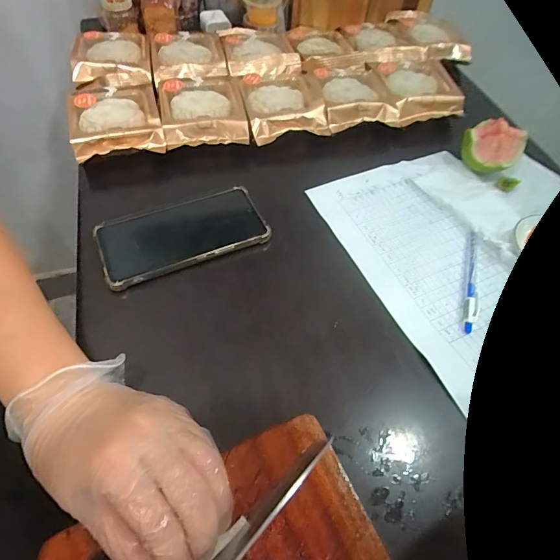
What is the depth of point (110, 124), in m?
0.434
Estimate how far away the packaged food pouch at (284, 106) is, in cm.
47.9
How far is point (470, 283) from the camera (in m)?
0.365
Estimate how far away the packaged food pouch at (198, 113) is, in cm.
46.8
